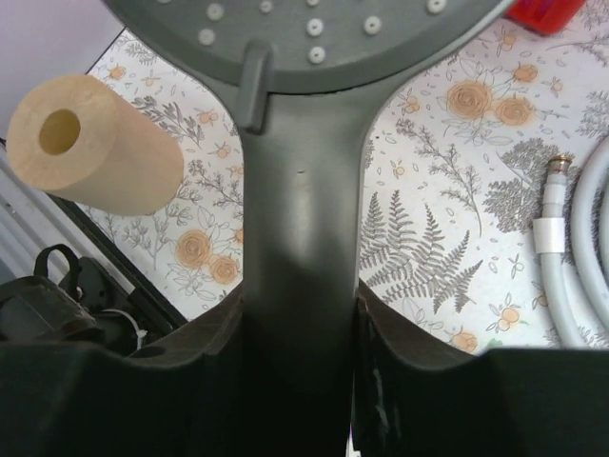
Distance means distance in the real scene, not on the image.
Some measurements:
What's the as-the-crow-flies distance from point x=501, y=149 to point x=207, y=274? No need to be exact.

around 30 cm

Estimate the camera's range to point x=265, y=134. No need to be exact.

around 9 cm

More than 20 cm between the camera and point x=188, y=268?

yes

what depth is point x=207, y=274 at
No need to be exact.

around 37 cm

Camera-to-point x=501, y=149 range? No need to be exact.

around 33 cm

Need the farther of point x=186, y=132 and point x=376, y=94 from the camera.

point x=186, y=132

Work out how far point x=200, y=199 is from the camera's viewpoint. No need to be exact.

around 39 cm

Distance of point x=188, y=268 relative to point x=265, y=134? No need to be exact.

around 31 cm

